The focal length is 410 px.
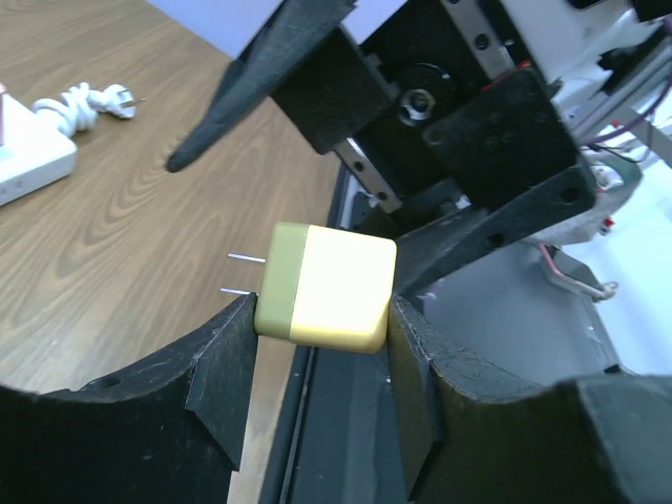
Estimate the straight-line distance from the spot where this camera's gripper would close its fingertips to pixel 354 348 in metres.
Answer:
0.02

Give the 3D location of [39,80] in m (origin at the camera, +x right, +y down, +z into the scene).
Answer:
(-0.287, -0.170, 0.389)

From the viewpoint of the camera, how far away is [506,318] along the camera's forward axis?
58.9 cm

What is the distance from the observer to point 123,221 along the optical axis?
34.4 centimetres

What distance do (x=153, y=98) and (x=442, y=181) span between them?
410 mm

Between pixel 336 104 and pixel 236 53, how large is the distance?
1.911 ft

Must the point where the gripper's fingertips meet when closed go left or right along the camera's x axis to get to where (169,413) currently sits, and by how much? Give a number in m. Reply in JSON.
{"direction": "left", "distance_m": 0.022}

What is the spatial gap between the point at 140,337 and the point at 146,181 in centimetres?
16.5

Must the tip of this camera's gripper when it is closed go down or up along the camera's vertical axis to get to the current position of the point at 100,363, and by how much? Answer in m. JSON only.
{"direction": "down", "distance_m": 0.053}

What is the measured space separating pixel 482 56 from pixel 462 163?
0.133ft

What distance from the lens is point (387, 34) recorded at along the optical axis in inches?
6.53

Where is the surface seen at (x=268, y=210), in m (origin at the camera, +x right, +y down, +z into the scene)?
(-0.079, -0.053, 0.459)

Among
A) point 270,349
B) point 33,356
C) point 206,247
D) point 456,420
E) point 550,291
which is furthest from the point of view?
point 550,291

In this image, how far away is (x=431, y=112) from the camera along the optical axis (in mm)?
179

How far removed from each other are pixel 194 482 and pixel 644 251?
6.441ft

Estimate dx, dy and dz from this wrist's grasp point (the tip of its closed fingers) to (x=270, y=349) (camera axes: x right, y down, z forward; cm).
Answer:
(-5.2, 6.1, 19.8)

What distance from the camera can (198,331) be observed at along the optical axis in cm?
10.6

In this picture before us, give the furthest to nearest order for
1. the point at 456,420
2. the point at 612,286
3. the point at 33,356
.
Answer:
1. the point at 612,286
2. the point at 33,356
3. the point at 456,420

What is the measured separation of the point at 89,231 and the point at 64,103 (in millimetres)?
127

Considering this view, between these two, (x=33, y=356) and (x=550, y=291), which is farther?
(x=550, y=291)

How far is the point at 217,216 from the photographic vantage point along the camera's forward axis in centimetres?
40.8

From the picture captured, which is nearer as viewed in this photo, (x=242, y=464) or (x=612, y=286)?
(x=242, y=464)

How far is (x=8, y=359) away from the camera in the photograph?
24.0 cm

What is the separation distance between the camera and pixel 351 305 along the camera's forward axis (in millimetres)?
136

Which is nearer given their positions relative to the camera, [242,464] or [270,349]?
[242,464]

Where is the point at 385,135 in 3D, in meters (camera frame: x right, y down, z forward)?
(0.022, -0.057, 0.193)

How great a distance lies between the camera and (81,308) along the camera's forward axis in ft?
0.92
